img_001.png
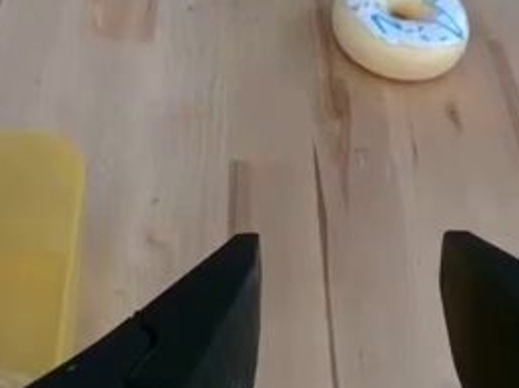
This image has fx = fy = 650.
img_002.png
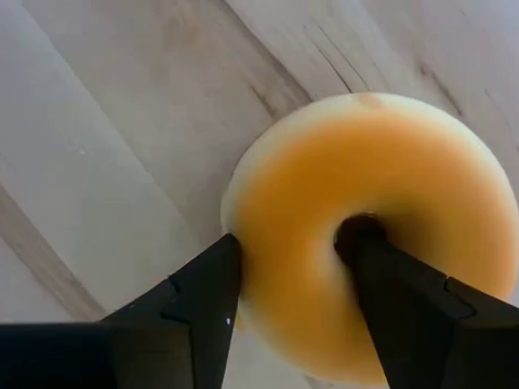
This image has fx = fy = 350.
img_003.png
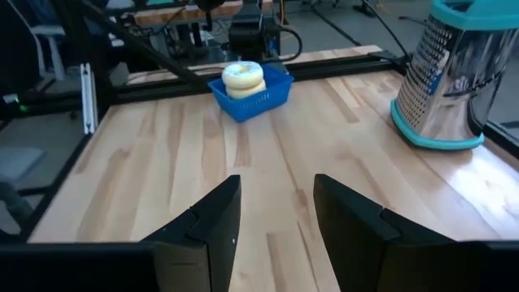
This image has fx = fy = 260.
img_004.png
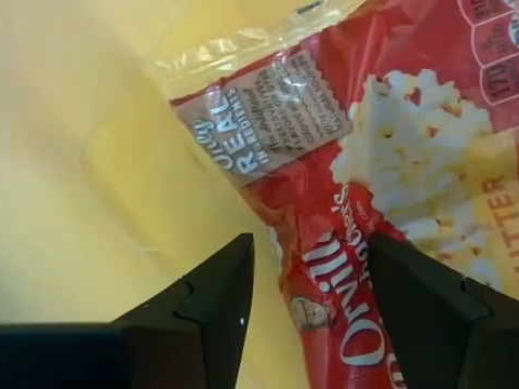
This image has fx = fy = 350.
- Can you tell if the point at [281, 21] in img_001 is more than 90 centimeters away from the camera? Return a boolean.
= False
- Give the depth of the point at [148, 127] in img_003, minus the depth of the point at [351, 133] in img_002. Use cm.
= 46.7
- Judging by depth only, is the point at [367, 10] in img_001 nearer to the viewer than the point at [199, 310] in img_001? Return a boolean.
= False
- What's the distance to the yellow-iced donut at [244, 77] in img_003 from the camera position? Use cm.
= 50.6
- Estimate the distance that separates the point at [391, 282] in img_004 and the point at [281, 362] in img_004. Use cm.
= 6.9
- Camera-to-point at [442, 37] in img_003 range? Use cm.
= 36.4
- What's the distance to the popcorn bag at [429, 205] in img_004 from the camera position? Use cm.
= 9.5
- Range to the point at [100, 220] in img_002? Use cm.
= 12.1
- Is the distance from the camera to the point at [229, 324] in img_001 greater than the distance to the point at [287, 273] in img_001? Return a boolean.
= False
